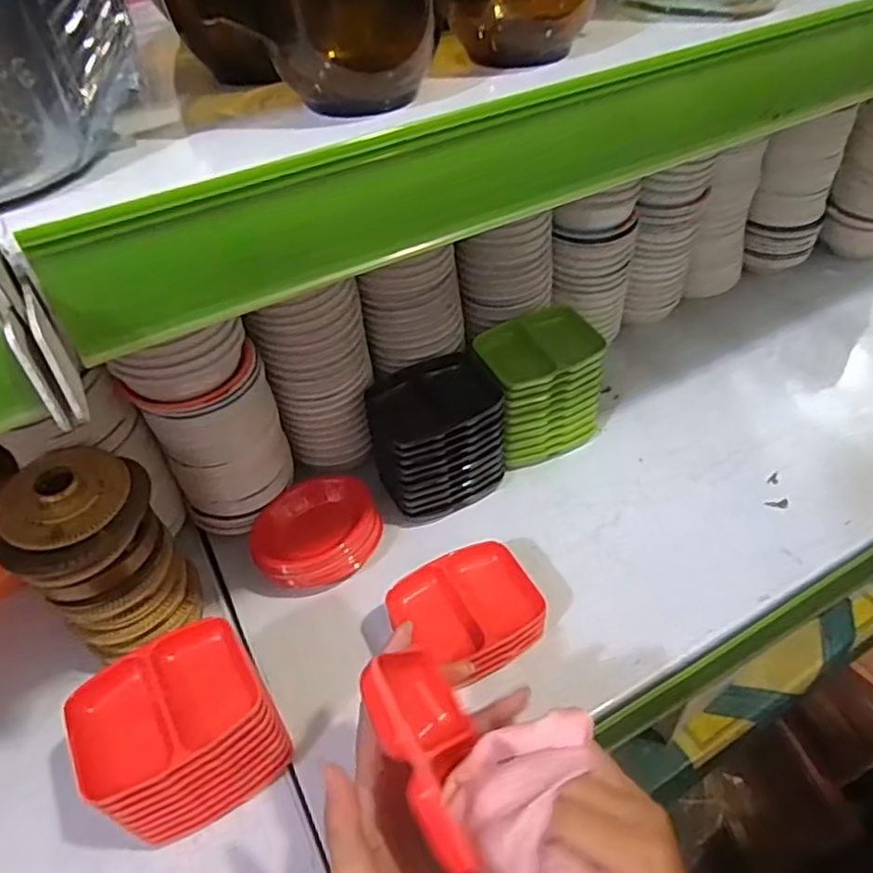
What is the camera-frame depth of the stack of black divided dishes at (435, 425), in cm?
54.6
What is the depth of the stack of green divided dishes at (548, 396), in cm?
58.3
